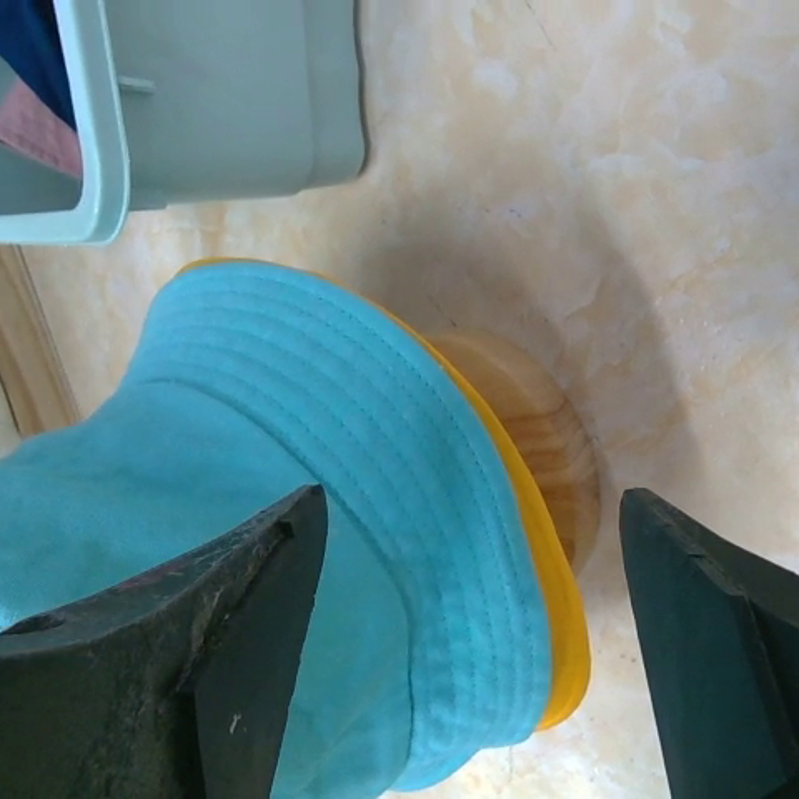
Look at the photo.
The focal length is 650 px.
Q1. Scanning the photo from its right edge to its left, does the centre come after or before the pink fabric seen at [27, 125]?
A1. before

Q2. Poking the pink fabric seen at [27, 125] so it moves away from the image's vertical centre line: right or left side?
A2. right

